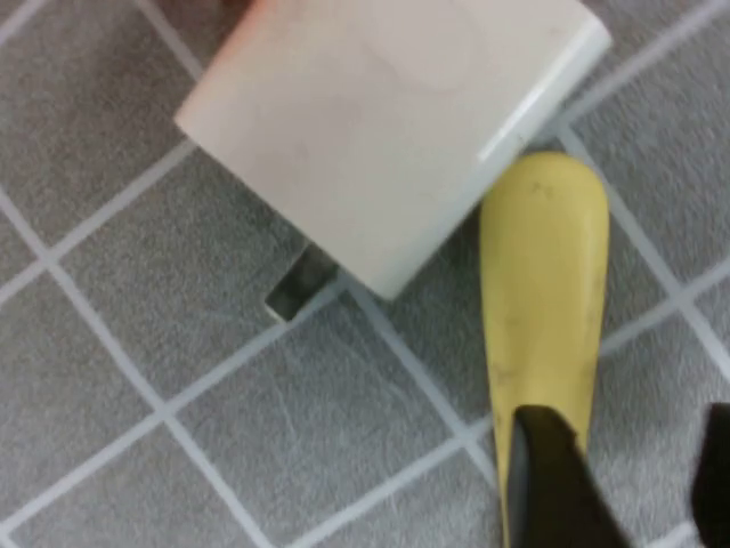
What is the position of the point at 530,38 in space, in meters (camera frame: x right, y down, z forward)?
(0.025, -0.036, 0.102)

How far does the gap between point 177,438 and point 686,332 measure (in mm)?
121

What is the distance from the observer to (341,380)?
16.3cm

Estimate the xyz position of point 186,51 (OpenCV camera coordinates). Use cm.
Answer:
(-3.9, -5.2, 15.6)

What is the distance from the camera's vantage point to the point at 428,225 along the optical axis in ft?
0.357

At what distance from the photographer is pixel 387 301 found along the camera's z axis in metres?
0.158

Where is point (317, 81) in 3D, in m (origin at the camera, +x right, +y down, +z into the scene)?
(-0.007, -0.031, 0.107)

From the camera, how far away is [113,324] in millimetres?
167

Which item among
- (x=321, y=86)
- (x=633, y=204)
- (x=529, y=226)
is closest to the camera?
(x=321, y=86)

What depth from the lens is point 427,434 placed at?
16.2 centimetres

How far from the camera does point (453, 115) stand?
0.345 ft

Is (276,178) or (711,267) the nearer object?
(276,178)

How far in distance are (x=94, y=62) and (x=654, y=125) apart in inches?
4.92

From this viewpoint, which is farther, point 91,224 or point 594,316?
point 91,224

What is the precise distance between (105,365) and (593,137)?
12.5 cm

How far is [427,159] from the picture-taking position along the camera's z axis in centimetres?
10.7

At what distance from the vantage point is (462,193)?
0.354 ft

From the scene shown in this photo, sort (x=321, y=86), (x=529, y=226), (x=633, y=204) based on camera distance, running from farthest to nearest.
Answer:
(x=633, y=204)
(x=529, y=226)
(x=321, y=86)

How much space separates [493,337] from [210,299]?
0.068 m

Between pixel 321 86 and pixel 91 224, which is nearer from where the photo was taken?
pixel 321 86

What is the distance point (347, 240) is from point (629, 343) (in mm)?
80

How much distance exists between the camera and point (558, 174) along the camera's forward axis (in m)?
0.127
